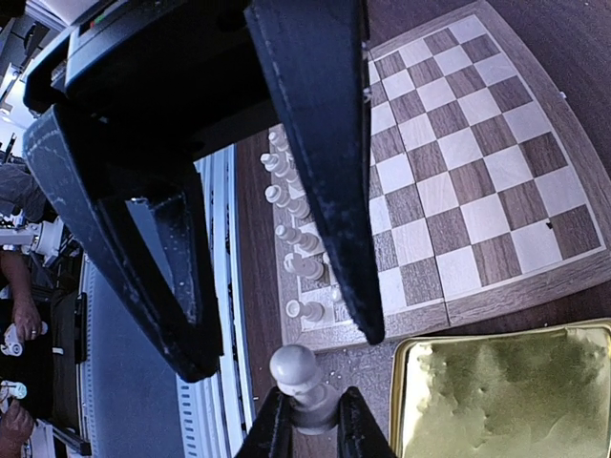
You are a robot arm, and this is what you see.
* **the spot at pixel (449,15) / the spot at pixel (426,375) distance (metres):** 0.34
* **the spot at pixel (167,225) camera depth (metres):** 0.10
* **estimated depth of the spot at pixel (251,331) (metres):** 0.33
